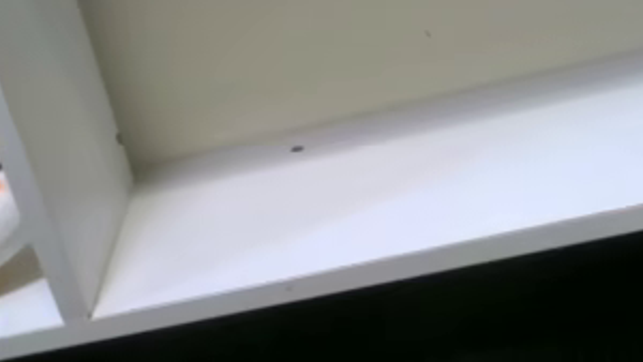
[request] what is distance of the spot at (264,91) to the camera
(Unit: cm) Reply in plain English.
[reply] The estimated depth of the spot at (264,91) from the camera is 47.1 cm.
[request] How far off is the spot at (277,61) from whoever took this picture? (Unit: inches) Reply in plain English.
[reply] The spot at (277,61) is at a depth of 18.3 in.
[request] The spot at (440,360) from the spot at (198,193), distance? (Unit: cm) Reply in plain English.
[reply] The spot at (440,360) and the spot at (198,193) sit about 16.7 cm from each other.
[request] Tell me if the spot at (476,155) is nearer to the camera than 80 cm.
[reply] yes
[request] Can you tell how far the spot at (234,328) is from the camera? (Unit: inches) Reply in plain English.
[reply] The camera sees the spot at (234,328) at a depth of 16.7 in.
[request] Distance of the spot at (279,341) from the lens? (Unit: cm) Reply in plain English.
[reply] The distance between the lens and the spot at (279,341) is 40.7 cm.
